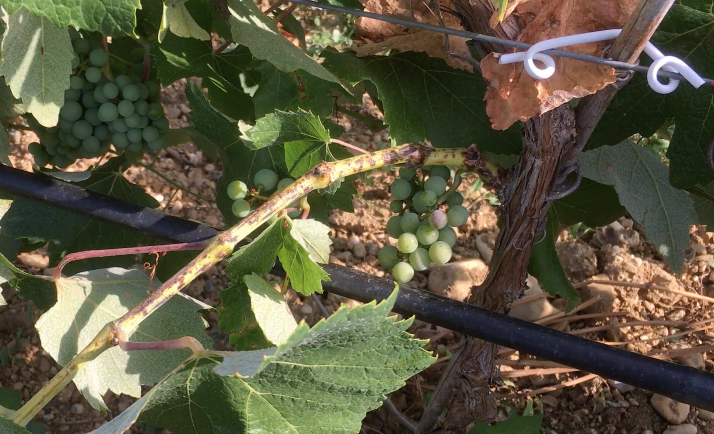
delta depth the green grape cluster at (103, 109) vs the grape stem at (228, 243) (m)? -> 0.174 m
delta depth the yellowing grape leaf at (105, 308) vs the spot at pixel (512, 32) (m)? -> 0.085 m
delta depth the spot at pixel (159, 188) vs the spot at pixel (557, 122) (m)? -> 0.486 m
Is the serrated grape leaf at (427, 100) less than 0.36 m away from where the picture was taken? Write 1 for yes and 0 for no. -> 0
